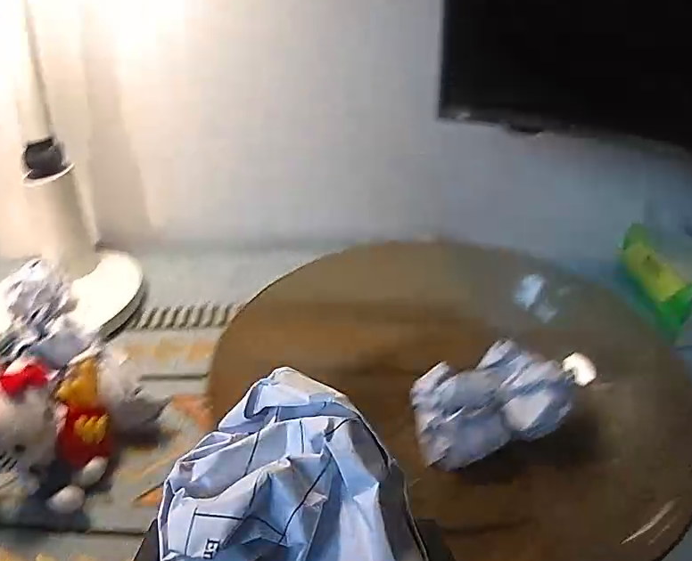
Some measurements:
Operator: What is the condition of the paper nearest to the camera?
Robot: The paper is crumpled.
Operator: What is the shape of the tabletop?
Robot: Round
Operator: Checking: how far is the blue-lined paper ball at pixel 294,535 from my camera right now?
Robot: 8.3 cm
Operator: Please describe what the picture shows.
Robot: The picture shows crumpled paper in the foreground and on a brown table, with small plush toys and a white stand to the left, a dark screen at the upper right and a bright green object at the right edge.
